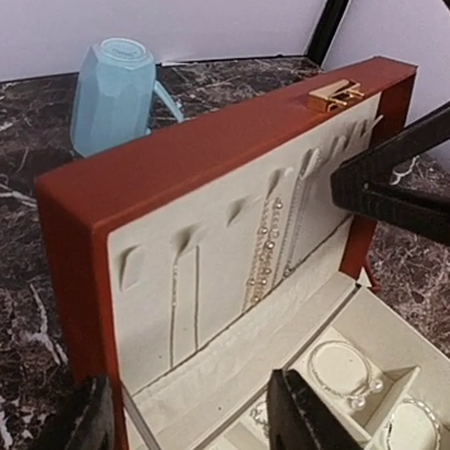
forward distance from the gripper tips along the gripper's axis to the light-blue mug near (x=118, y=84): 319mm.
